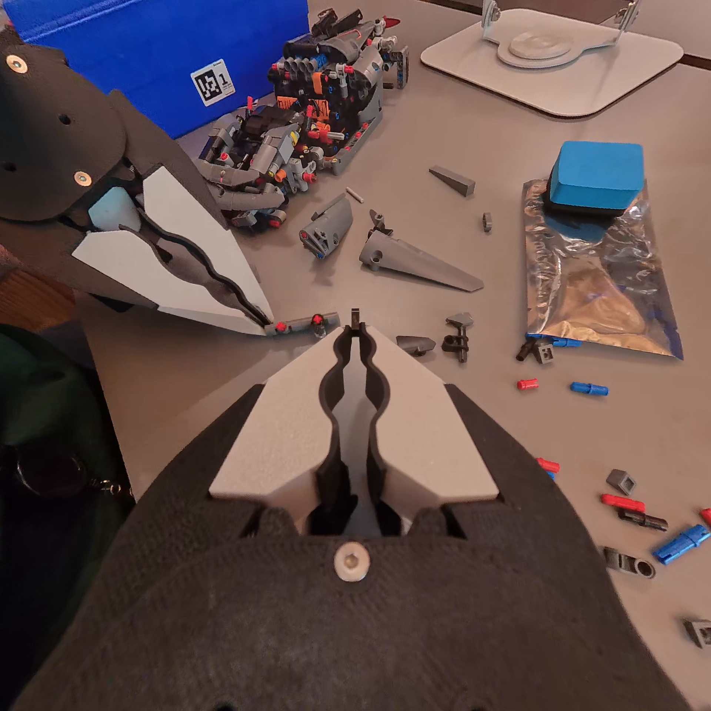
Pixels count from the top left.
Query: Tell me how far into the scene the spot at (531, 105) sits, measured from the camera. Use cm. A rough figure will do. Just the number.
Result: 29
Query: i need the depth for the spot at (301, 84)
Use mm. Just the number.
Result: 280
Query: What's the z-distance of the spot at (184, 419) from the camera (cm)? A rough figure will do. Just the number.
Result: 19
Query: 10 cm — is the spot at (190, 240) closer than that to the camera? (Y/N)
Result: N
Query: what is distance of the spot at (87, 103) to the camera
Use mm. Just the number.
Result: 134
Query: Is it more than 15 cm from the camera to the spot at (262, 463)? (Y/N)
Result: N
